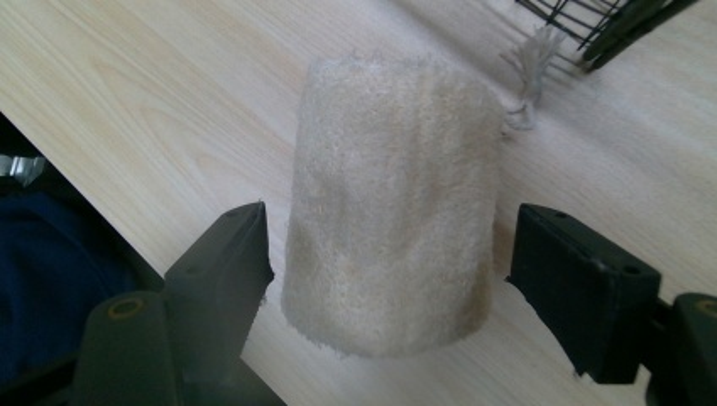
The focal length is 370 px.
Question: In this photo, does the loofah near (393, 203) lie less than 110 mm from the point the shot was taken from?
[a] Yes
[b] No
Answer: [a] Yes

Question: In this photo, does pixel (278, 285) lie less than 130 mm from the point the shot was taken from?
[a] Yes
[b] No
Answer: [b] No

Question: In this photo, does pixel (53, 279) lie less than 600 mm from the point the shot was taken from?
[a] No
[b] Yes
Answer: [b] Yes

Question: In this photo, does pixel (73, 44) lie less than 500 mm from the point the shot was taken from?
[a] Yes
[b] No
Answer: [a] Yes

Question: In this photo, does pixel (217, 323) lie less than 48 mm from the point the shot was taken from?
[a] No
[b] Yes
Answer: [a] No

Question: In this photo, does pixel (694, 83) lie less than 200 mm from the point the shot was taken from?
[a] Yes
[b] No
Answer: [a] Yes

